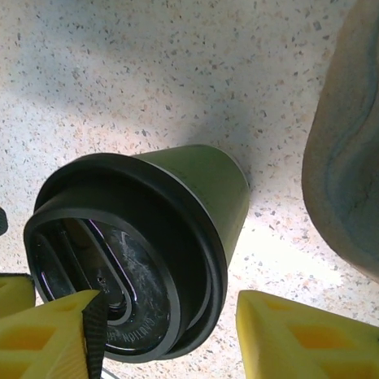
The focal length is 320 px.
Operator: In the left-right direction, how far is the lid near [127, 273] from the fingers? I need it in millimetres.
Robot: About 14 mm to the left.
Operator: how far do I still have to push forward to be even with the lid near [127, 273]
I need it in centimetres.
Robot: It's 1.6 cm.
